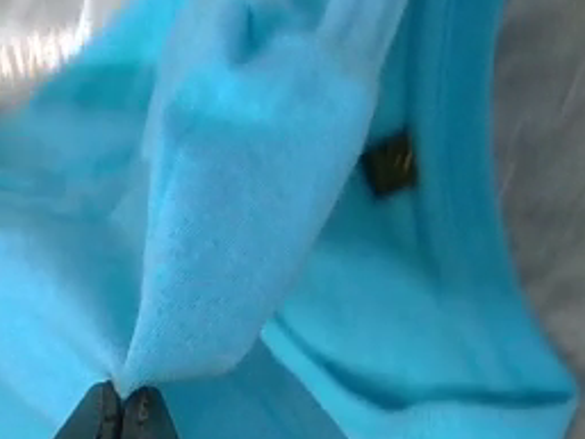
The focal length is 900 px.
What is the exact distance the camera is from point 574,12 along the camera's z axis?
25.9 centimetres

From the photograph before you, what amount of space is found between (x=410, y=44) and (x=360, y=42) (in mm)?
57

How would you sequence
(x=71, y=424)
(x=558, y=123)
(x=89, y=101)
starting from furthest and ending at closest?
(x=89, y=101)
(x=558, y=123)
(x=71, y=424)

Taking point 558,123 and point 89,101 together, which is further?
point 89,101

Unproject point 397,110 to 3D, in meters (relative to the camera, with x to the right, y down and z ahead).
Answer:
(0.029, -0.031, 0.270)

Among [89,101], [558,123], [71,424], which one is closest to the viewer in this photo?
[71,424]

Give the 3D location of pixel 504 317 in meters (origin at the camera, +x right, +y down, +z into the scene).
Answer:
(0.061, 0.029, 0.271)

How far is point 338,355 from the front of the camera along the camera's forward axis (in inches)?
11.18

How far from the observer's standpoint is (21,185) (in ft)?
0.886

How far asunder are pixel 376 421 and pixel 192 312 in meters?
0.146

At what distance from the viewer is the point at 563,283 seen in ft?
0.882

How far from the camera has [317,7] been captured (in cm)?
22.0

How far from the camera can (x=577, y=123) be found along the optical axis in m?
0.263

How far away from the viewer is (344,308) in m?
0.281

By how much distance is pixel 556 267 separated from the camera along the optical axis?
26.9 cm

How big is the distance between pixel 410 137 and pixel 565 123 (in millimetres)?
42

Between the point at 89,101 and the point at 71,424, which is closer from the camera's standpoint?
the point at 71,424

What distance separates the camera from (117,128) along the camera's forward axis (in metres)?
0.278

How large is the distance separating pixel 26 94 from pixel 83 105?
2.7 cm

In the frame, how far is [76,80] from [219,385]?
0.160 metres

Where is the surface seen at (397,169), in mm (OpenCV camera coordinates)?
(30, -14, 273)

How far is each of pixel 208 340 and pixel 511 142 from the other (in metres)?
0.145
